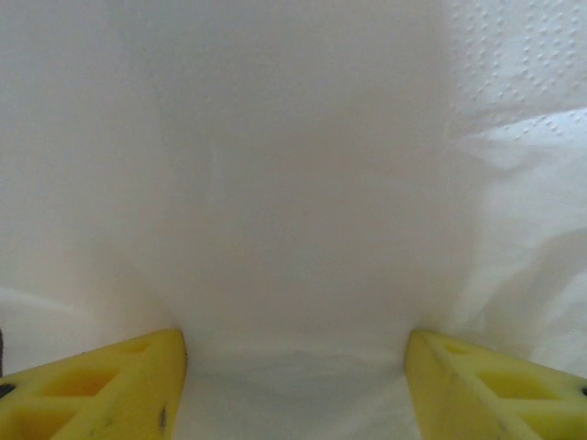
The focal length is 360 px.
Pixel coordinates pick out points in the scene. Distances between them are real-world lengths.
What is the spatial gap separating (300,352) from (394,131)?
6.0 cm

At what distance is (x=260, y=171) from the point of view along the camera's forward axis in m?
0.081

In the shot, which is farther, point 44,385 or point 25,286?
point 25,286

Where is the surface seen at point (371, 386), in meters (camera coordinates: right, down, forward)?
(0.022, 0.046, 0.099)

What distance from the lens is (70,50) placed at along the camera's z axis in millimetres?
76

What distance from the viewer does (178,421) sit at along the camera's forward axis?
0.100 m

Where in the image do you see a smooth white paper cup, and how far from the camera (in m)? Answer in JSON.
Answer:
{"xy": [293, 182], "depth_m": 0.082}

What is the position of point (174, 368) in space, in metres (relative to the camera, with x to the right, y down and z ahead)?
(-0.028, 0.036, 0.087)

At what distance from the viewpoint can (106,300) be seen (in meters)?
0.092

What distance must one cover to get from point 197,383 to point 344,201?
0.065m

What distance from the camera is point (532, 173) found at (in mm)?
76

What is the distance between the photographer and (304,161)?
0.080 meters

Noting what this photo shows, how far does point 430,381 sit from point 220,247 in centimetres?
5.7

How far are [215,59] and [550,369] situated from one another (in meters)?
0.092

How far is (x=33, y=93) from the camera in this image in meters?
0.078

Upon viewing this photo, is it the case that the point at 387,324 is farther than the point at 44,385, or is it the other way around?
the point at 387,324

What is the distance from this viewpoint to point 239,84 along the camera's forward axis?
75 mm
